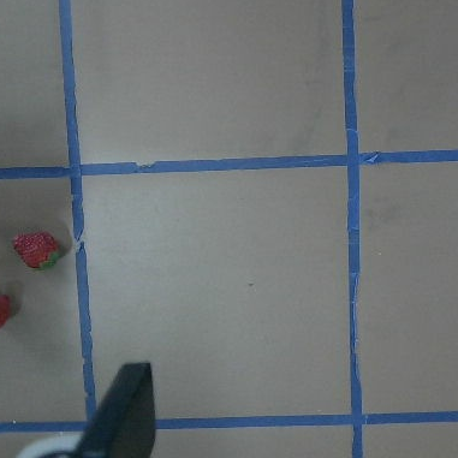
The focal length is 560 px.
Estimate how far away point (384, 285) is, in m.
0.50
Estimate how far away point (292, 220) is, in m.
0.49
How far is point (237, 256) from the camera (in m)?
0.50
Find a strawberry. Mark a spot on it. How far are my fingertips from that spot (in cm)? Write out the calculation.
Where the fingertips would meet: pixel (319, 372), depth ≈ 16.0 cm
Strawberry: pixel (39, 248), depth ≈ 47.0 cm
Forward = object depth - fingertip depth = 47.0 - 16.0 = 31.0 cm
Right of the fingertips ≈ -21.3 cm
Down from the fingertips ≈ 0.7 cm
Total distance = sqrt(forward^2 + right^2 + down^2) = sqrt(31.0^2 + (-21.3)^2 + 0.7^2) = 37.6 cm
